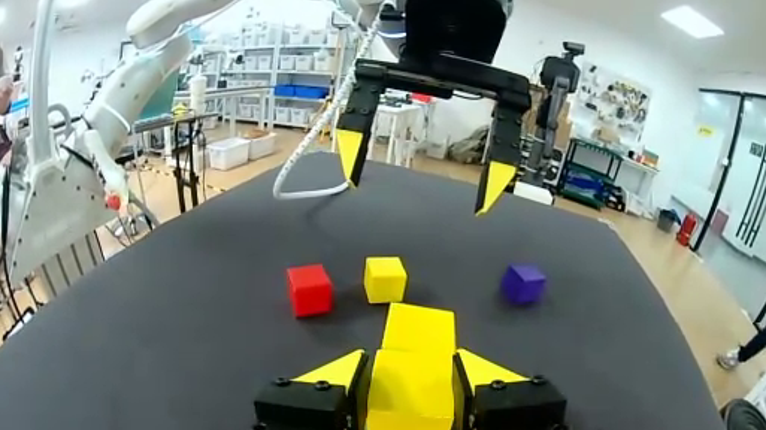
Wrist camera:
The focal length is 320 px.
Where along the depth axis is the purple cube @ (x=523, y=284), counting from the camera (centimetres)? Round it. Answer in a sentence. It's 30cm away.
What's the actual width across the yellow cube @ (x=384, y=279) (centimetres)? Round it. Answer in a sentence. I'd estimate 3cm.
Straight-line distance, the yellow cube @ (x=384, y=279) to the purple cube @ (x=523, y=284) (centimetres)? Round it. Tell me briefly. Roughly 14cm.
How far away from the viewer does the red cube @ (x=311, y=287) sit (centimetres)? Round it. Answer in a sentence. It's 23cm away.
